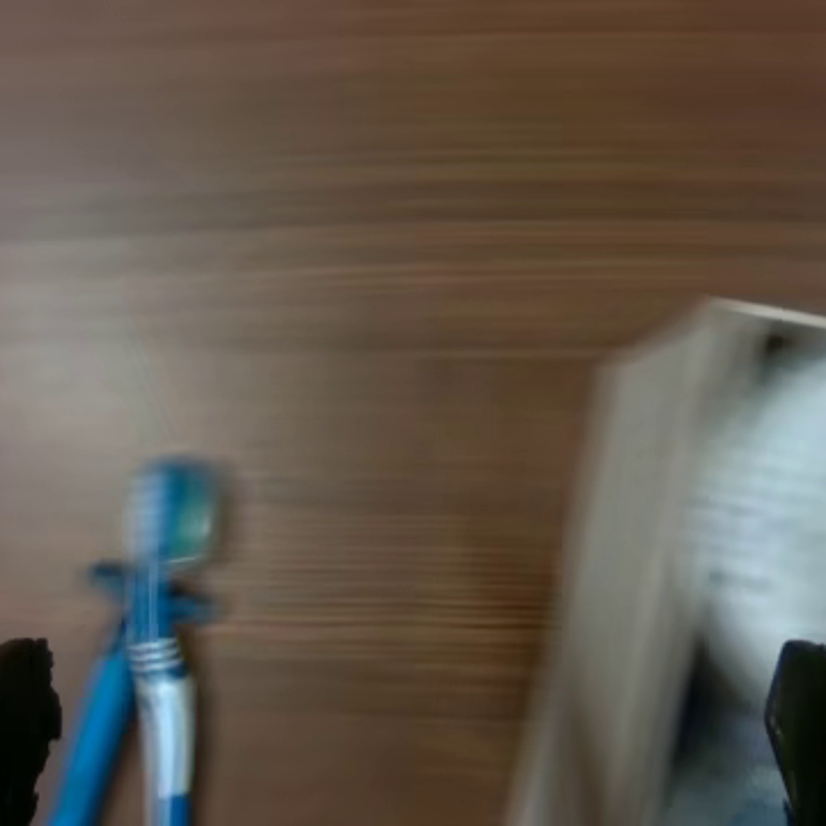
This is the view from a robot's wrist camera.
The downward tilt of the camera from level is 86 deg.
